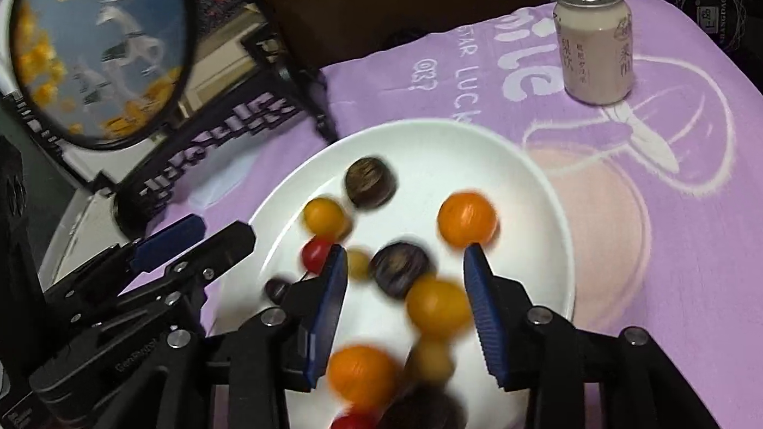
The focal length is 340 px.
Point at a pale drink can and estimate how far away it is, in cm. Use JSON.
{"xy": [594, 41], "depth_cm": 20.1}
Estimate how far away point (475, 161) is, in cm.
23.0
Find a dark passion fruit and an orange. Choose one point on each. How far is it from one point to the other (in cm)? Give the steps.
Dark passion fruit: at (370, 181), depth ~ 24.9 cm
Orange: at (467, 219), depth ~ 18.8 cm
Offset in the image plane ~ 6.5 cm
Depth offset = 24.9 - 18.8 = 6.1 cm
Straight-line distance = sqrt(offset in the image plane**2 + depth offset**2) = sqrt(6.5**2 + 6.1**2) = 8.9 cm
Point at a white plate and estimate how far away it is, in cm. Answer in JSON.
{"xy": [526, 171], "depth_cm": 19.3}
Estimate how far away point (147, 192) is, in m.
0.39
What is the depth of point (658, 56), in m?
0.24
